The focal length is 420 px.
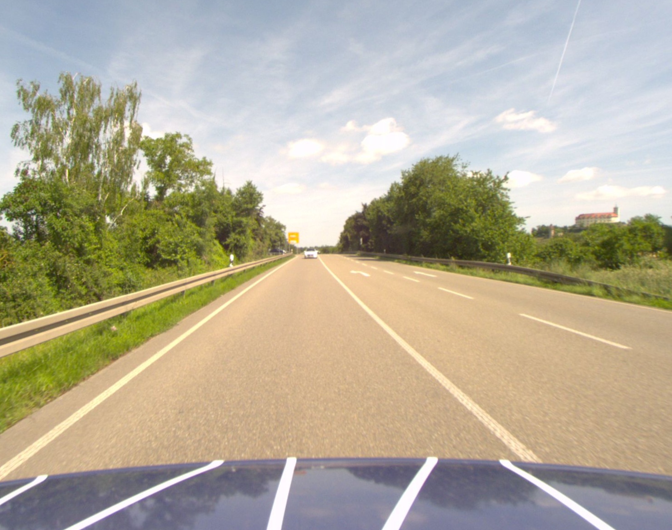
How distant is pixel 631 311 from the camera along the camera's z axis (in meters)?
11.2

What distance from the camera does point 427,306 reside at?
11414 millimetres

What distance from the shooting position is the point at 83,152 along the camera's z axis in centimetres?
1915

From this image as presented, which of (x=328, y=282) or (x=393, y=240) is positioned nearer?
(x=328, y=282)

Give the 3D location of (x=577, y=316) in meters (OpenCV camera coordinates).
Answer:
(5.37, 1.16, 10.14)

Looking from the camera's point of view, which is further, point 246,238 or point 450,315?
point 246,238

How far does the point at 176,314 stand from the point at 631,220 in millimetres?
37825

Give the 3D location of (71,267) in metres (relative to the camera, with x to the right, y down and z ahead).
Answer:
(-8.21, 0.10, 11.99)

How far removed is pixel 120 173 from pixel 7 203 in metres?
10.5

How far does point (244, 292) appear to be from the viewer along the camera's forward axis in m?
15.8

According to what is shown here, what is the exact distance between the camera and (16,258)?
32.1 feet

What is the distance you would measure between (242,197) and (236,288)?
27606mm

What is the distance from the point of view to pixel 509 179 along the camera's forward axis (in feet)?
114

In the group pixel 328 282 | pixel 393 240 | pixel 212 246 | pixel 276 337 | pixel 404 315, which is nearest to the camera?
pixel 276 337

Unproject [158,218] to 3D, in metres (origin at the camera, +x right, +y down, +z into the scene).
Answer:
(-12.25, -3.14, 27.07)

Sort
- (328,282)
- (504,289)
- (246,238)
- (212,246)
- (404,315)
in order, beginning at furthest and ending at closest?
(246,238) > (212,246) > (328,282) > (504,289) > (404,315)

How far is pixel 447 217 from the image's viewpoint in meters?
40.0

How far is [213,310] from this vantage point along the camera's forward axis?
11285 millimetres

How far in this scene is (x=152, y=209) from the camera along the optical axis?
1141 inches

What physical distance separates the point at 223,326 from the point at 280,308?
260cm

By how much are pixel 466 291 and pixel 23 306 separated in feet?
44.4

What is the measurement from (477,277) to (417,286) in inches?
297

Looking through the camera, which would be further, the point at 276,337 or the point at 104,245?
the point at 104,245
